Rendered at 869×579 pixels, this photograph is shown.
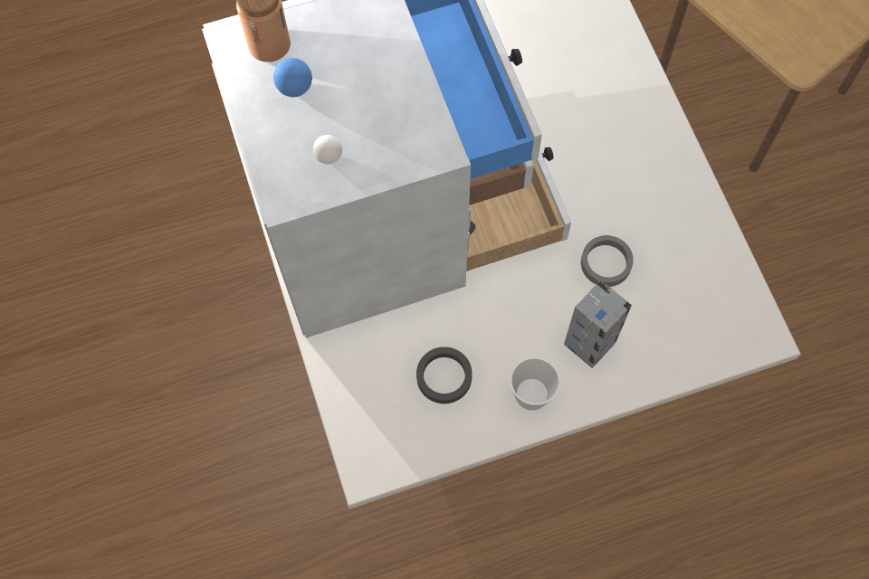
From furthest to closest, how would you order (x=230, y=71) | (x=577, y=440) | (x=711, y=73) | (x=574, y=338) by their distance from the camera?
(x=711, y=73), (x=577, y=440), (x=574, y=338), (x=230, y=71)

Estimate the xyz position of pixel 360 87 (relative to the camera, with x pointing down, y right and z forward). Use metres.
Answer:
(-0.309, -0.113, 1.731)

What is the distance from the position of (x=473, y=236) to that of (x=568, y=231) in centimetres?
17.9

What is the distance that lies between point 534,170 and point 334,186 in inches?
23.02

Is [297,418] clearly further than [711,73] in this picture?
No

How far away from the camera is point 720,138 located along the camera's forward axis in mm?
3255

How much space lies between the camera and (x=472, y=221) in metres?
2.160

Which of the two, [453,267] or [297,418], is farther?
[297,418]

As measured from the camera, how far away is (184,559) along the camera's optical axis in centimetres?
282.9

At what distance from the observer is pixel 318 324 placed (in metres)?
2.052

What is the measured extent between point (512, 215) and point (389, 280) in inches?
12.55

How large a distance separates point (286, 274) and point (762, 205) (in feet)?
5.909

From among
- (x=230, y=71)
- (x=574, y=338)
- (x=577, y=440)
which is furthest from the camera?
(x=577, y=440)

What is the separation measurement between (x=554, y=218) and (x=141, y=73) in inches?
68.35

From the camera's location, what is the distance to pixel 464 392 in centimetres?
203.2

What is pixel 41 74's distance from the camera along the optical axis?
3.359 m

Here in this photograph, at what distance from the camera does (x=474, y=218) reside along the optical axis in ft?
7.094

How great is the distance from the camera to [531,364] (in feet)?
6.582

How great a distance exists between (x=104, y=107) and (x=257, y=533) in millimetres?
1344

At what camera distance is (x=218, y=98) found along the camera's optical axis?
130.81 inches

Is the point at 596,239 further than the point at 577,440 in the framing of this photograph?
No

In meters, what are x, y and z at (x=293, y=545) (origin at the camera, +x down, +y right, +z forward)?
(0.642, -0.353, 2.840)

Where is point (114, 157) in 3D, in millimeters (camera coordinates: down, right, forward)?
(-379, -920, 3252)
